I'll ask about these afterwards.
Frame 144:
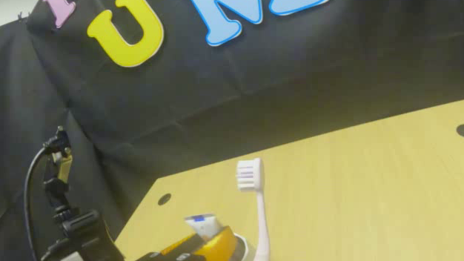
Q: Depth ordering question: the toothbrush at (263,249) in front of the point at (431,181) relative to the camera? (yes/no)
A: Yes.
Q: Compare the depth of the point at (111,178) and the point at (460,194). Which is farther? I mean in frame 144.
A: The point at (111,178).
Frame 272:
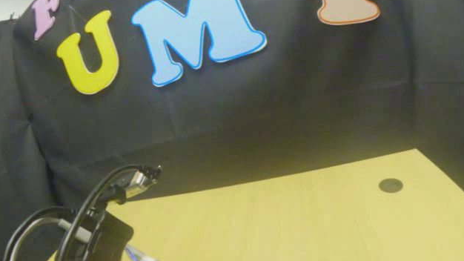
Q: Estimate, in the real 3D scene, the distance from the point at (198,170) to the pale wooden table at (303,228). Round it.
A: Around 41 centimeters.
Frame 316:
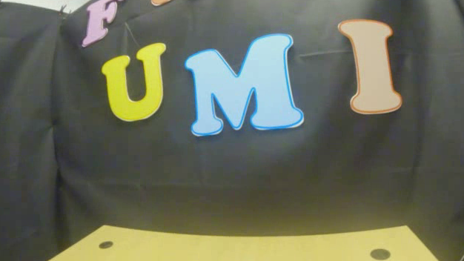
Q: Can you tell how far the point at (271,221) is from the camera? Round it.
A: Around 68 centimeters.
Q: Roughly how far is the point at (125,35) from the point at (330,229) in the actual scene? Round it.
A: Around 112 centimeters.
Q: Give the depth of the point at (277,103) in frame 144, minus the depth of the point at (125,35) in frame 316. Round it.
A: -22 centimeters.
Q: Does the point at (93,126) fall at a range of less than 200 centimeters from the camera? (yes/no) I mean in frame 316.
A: Yes.
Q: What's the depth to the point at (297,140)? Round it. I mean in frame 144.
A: Around 68 centimeters.
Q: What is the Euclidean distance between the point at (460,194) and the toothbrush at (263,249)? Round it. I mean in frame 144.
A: Around 36 centimeters.
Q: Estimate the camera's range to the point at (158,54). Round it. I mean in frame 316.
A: Around 82 centimeters.
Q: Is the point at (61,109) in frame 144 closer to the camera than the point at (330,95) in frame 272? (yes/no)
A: No.
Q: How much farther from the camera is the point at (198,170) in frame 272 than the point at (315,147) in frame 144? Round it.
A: 13 centimeters.
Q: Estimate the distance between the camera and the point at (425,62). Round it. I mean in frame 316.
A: Around 50 centimeters.
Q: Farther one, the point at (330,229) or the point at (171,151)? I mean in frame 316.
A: The point at (171,151).
